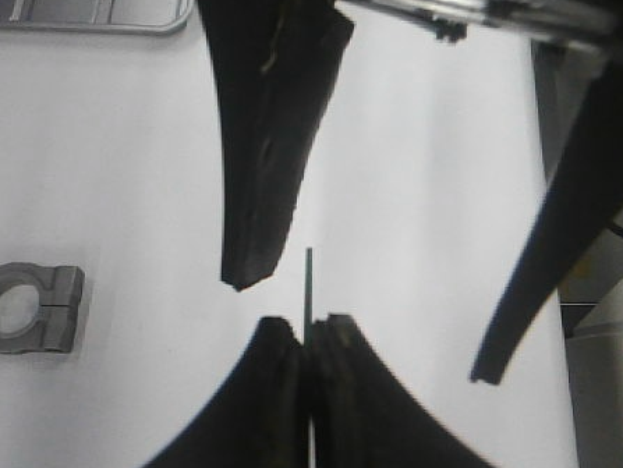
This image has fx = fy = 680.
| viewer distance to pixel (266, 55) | 14.0 cm |
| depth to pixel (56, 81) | 35.8 cm |
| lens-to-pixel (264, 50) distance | 14.0 cm |
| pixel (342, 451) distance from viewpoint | 8.6 cm |
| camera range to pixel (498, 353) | 14.4 cm |
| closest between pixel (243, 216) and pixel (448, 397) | pixel (243, 216) |
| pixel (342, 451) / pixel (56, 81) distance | 32.4 cm |
